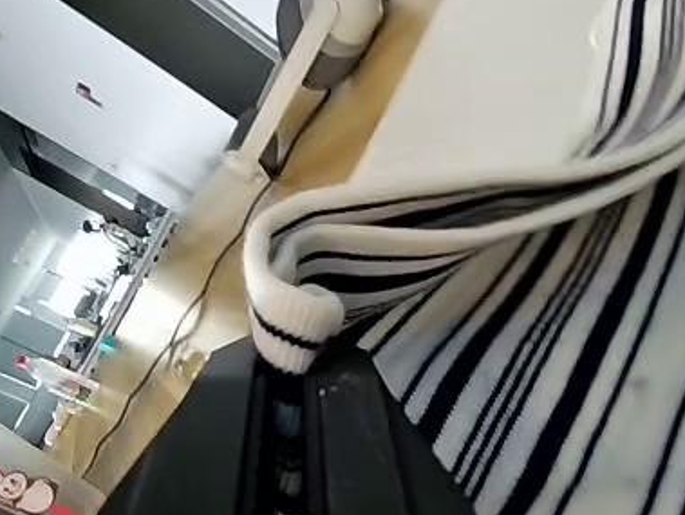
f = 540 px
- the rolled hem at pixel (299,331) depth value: 3.0 in
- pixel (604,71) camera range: 9.0 in
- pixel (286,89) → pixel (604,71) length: 17.6 in
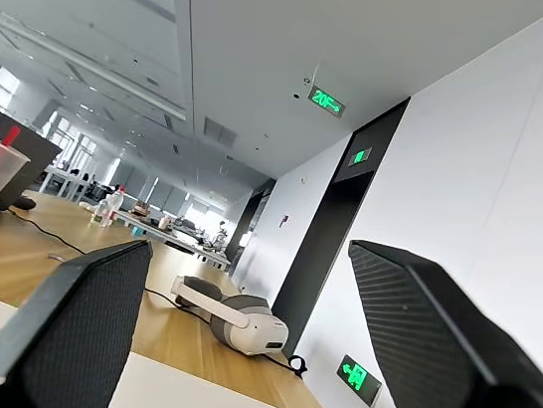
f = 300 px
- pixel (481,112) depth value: 65.5 in
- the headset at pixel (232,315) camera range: 21.9 in
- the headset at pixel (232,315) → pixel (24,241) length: 19.3 in
